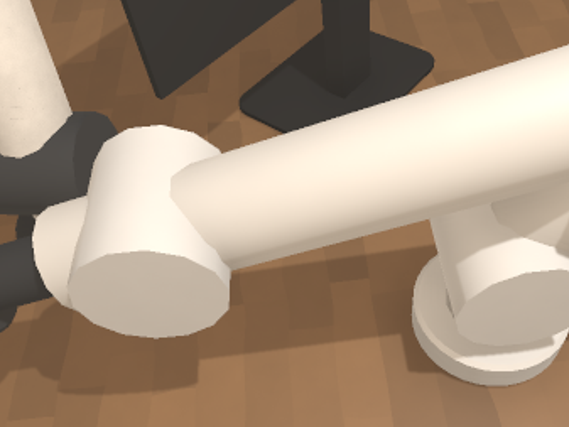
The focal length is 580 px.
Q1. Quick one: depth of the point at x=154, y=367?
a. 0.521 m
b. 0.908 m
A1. a. 0.521 m

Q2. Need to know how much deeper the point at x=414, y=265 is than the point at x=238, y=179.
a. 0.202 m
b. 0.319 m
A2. a. 0.202 m

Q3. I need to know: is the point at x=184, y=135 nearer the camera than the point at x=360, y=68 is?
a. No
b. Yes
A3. b. Yes

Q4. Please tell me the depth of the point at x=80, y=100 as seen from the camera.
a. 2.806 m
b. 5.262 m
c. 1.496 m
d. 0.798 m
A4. d. 0.798 m

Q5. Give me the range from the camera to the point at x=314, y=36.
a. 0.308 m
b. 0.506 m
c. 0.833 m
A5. c. 0.833 m

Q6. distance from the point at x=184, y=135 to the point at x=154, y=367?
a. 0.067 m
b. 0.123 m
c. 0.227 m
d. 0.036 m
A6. c. 0.227 m

